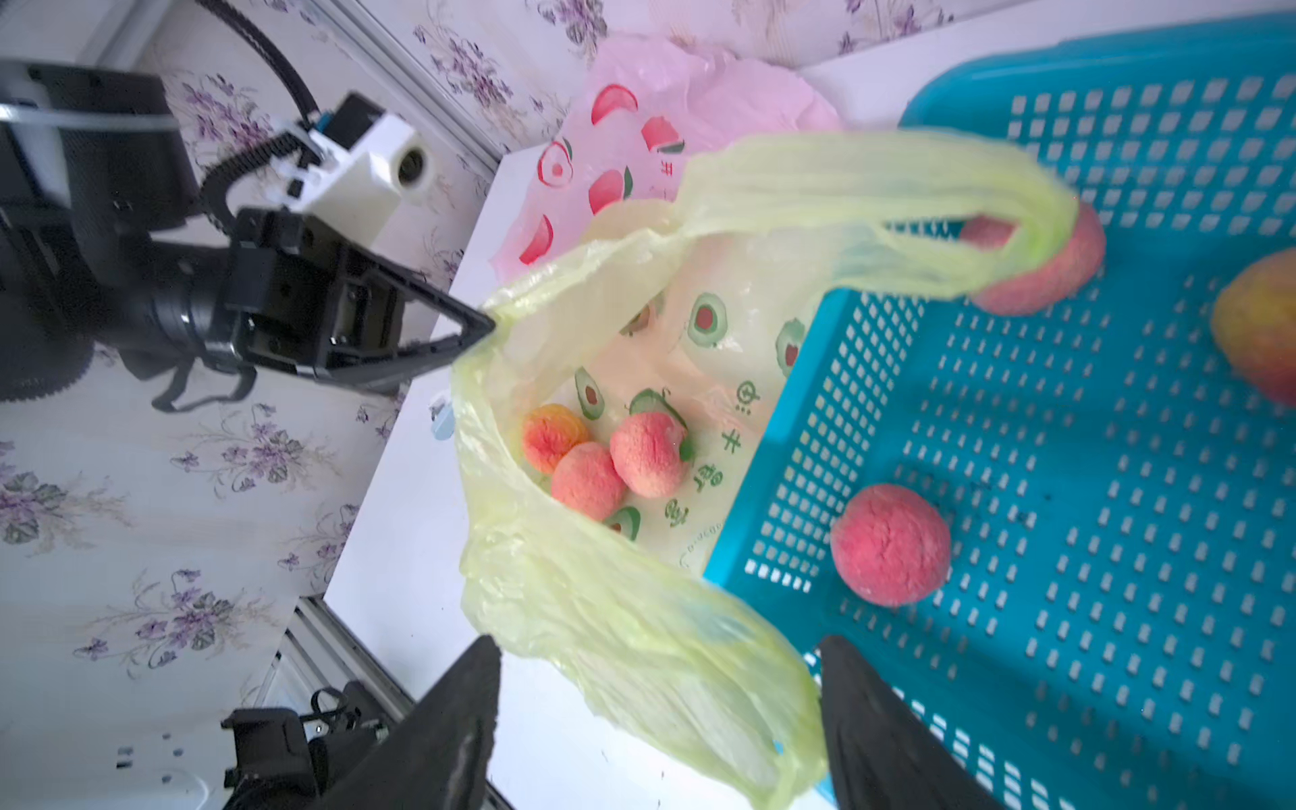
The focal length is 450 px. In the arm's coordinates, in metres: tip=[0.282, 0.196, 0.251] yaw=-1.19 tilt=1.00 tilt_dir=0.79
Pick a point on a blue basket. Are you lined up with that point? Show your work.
Blue basket: at (1121, 491)
Where the gripper would land, going straight down: (770, 646)
Gap right in the picture ≈ 0.142 m
Gap up in the picture ≈ 0.068 m
Picture right, in the arm's axes = (cos(yaw), sin(yaw)) = (cos(-1.19), sin(-1.19)) = (0.372, -0.928)
Picture up, in the arm's axes = (-sin(yaw), cos(yaw)) = (0.928, 0.372)
Move = gap right * picture right + gap up * picture up = 0.142 * (0.372, -0.928) + 0.068 * (0.928, 0.372) = (0.116, -0.106) m
Target = tip + move = (0.282, 0.196) + (0.116, -0.106) = (0.398, 0.090) m
Length of the move = sqrt(0.116^2 + (-0.106)^2) = 0.157 m
Lined up (within 0.02 m)? 0.157 >= 0.02, so no
